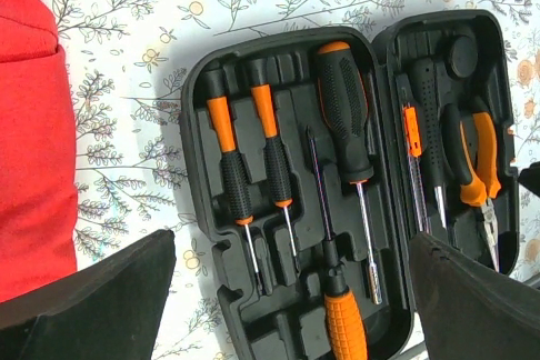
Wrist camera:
**Question:** For alignment with the black tool case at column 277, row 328, would you move the gripper left or right?
**Answer:** It's left for the black tool case.

**Question:** The pliers are on the left or the right of the end effector?
**Answer:** Right, no doubt.

**Question:** I need the approach-axis distance from the fingertips to the pliers. Answer in mm.
**Answer:** Still 160 millimeters.

**Question:** What is the remaining forward travel for the fingers to reach the black tool case, in mm?
**Answer:** I'd say 30 millimeters.

